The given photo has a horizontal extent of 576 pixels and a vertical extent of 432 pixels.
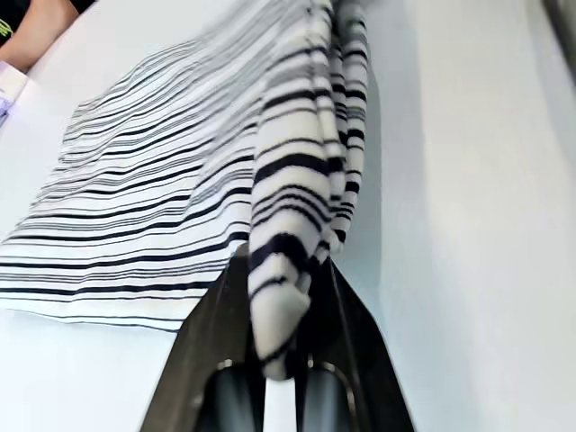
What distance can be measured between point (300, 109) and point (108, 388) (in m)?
0.180

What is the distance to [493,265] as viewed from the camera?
4.11 inches

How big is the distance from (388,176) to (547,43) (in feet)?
0.328

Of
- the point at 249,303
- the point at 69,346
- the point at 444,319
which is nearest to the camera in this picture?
the point at 249,303

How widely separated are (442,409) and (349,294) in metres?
0.066

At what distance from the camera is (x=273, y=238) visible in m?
0.061

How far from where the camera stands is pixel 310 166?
67 millimetres

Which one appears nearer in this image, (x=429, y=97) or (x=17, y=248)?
(x=429, y=97)

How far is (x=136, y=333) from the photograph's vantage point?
0.497 feet

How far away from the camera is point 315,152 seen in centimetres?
6.9

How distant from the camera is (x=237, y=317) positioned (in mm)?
61

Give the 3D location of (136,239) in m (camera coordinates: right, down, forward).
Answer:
(-0.099, 0.006, 0.177)

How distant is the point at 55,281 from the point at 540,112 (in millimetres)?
303

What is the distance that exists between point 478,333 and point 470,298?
0.012m

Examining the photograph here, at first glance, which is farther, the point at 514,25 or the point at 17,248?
the point at 17,248

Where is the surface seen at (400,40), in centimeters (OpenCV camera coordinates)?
(6.6, -11.3, 16.3)

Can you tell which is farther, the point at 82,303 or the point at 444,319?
the point at 82,303

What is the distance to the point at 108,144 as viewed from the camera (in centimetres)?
25.6

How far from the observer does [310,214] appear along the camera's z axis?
0.064m

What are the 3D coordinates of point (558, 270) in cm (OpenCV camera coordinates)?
(9.6, 1.4, 9.6)

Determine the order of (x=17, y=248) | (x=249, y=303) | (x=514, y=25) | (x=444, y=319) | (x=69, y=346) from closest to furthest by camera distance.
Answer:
(x=249, y=303)
(x=444, y=319)
(x=514, y=25)
(x=69, y=346)
(x=17, y=248)

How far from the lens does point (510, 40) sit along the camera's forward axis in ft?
0.446

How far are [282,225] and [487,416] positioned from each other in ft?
0.315
